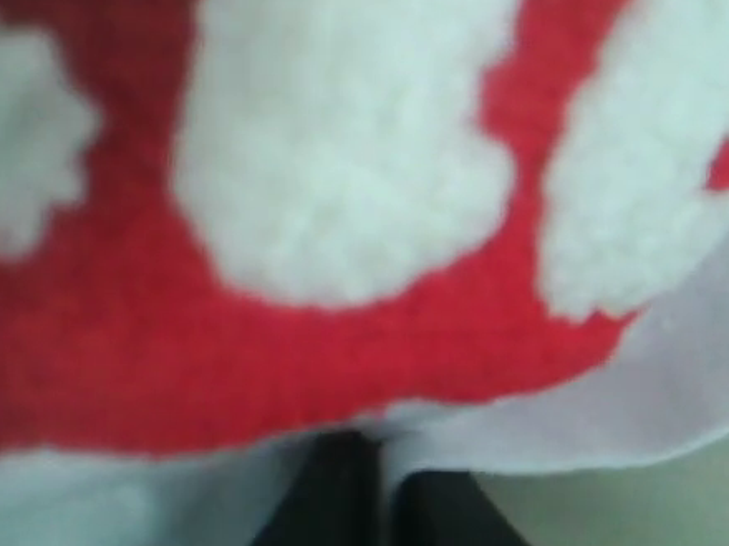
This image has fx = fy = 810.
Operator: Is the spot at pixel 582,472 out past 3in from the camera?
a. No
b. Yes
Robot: b. Yes
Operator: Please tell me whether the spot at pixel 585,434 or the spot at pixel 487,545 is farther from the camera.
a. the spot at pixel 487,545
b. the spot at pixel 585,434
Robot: b. the spot at pixel 585,434
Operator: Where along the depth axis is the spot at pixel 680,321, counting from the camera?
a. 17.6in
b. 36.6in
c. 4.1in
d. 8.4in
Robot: c. 4.1in
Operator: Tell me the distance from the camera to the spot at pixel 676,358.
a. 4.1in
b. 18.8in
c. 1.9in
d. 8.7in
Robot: a. 4.1in
